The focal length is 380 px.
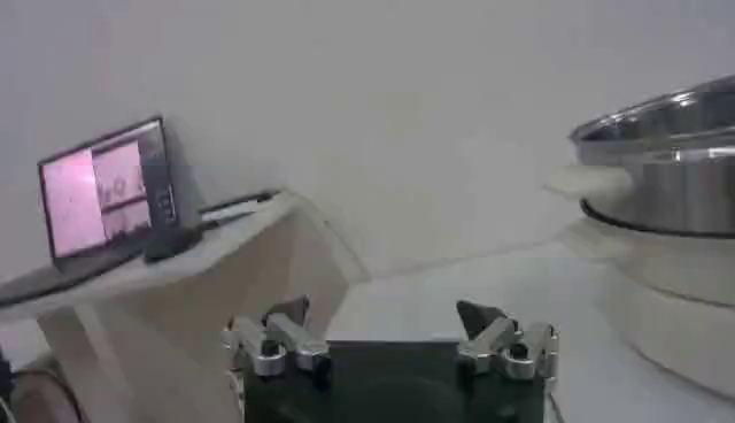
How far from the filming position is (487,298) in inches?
22.90

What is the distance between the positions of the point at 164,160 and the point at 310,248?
1.172ft

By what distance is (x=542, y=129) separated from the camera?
643 mm

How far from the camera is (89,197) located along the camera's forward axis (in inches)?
33.28

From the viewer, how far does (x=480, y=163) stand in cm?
68.5

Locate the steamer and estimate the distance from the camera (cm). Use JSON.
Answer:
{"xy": [678, 150], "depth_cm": 25.8}

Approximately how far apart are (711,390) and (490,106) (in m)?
0.47

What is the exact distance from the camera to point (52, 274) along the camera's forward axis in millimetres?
698

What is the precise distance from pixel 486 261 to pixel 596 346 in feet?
0.97

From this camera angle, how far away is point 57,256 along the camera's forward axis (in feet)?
2.87

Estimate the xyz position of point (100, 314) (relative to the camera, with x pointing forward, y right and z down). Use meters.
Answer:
(0.969, -0.682, 0.264)

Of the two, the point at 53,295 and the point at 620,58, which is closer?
the point at 53,295

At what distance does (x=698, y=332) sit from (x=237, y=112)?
76.5 cm

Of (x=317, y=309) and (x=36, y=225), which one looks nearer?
(x=317, y=309)

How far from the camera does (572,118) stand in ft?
2.05

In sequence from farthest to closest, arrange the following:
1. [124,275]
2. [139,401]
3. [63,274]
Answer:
[139,401] → [63,274] → [124,275]

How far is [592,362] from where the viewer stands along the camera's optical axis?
1.290 feet

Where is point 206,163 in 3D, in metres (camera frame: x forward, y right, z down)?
(0.823, -0.346, -0.105)
